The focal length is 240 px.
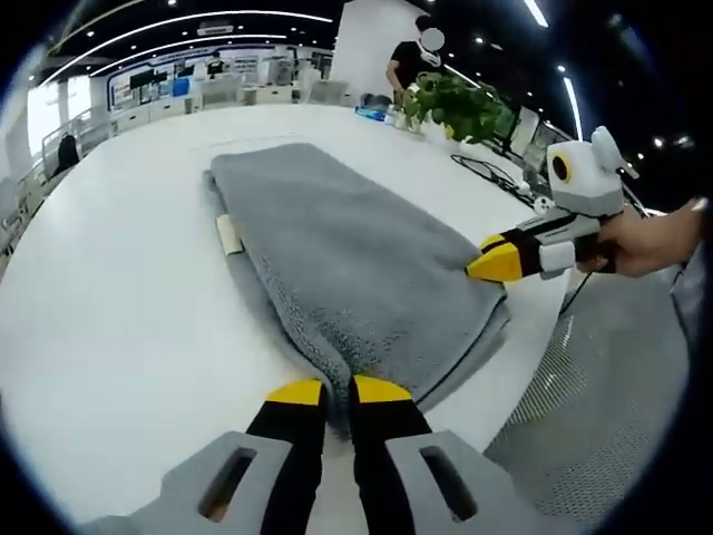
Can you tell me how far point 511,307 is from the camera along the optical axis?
20.3cm

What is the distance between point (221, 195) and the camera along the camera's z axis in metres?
0.23

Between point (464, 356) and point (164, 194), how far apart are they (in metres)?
0.36

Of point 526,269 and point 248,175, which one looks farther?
point 248,175

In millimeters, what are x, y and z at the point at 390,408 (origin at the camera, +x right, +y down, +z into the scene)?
(16, 52, 77)

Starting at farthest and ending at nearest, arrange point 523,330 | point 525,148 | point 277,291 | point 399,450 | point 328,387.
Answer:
point 525,148
point 523,330
point 277,291
point 328,387
point 399,450

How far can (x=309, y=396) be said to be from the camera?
0.286 feet

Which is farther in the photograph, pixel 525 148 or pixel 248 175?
pixel 525 148

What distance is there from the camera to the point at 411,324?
14.5cm

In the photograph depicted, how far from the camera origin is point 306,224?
18.9cm

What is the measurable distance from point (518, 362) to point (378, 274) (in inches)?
5.97

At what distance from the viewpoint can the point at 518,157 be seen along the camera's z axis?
249.4cm

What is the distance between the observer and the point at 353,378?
10.2 cm

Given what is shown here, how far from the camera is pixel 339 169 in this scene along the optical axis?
29.9 cm

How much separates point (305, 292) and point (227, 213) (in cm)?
13.3

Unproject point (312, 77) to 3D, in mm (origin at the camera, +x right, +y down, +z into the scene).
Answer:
(-466, -2579, 2346)

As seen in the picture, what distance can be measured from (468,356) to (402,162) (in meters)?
0.41

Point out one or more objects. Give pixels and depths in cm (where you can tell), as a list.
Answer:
- worktop [100,290]
- grey towel [334,256]: 17.0 cm
- pale cream label [228,234]: 18.0 cm
- green leafy plant [451,103]: 54.7 cm
- white bench [100,323]
